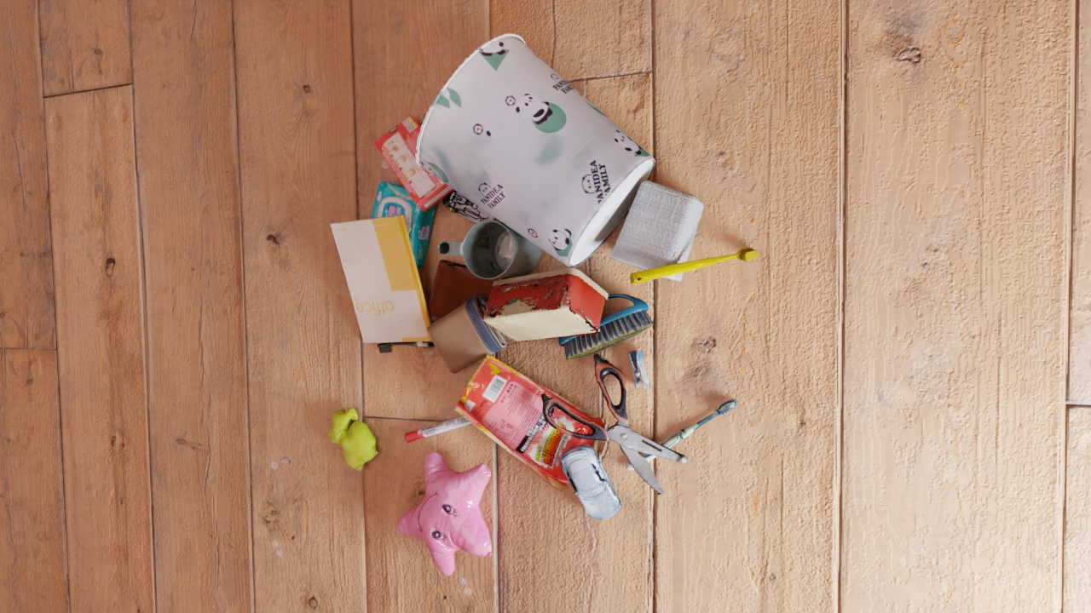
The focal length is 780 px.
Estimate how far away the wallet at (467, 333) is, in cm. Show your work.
Edge pixels: (447, 368), (505, 336)
True span across the view ~ 10.0 cm
Span in pixels = sqrt((505 - 447)**2 + (368 - 336)**2) = 66 px
Depth = focal length * true span / span in pixels = 780 * 10.0 / 66 = 118.2 cm
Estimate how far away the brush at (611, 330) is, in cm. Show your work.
Edge pixels: (560, 345), (646, 302)
True span across the view ~ 13.7 cm
Span in pixels = sqrt((646 - 560)**2 + (345 - 302)**2) = 96 px
Depth = focal length * true span / span in pixels = 780 * 13.7 / 96 = 111.3 cm
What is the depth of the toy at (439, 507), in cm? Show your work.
Edge pixels: (441, 455), (442, 573)
True span across the view ~ 18.4 cm
Span in pixels = sqrt((442 - 441)**2 + (573 - 455)**2) = 118 px
Depth = focal length * true span / span in pixels = 780 * 18.4 / 118 = 121.6 cm
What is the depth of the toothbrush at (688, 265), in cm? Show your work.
Edge pixels: (629, 277), (758, 252)
True span across the view ~ 17.1 cm
Span in pixels = sqrt((758 - 629)**2 + (277 - 252)**2) = 131 px
Depth = focal length * true span / span in pixels = 780 * 17.1 / 131 = 101.8 cm
